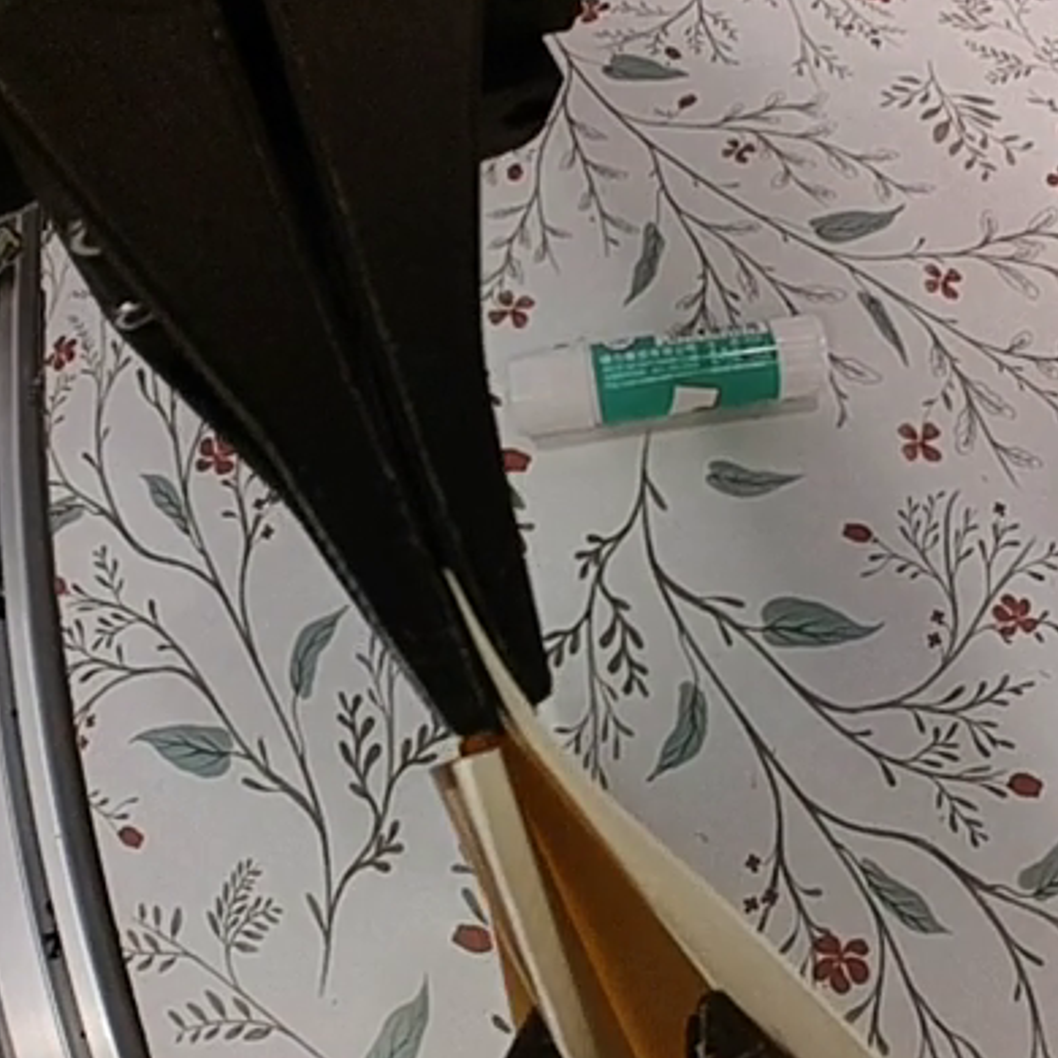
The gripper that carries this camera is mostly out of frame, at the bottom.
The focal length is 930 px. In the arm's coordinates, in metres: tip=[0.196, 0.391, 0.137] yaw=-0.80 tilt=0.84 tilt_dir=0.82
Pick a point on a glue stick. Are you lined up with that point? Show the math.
Glue stick: pixel (750, 370)
Going straight down, the gripper lands at: (628, 1028)
Error right in the picture: about 0.030 m
Error up in the picture: about 0.155 m
Picture right, in the arm's axes = (cos(yaw), sin(yaw)) = (cos(-0.80), sin(-0.80)) = (0.697, -0.717)
Picture up, in the arm's axes = (-sin(yaw), cos(yaw)) = (0.717, 0.697)
Move = error right * picture right + error up * picture up = 0.030 * (0.697, -0.717) + 0.155 * (0.717, 0.697) = (0.132, 0.087) m
Goal = tip + move = (0.196, 0.391) + (0.132, 0.087) = (0.328, 0.478) m
Length of the move = sqrt(0.132^2 + 0.087^2) = 0.158 m
Lined up (within 0.02 m)? 0.158 >= 0.02, so no
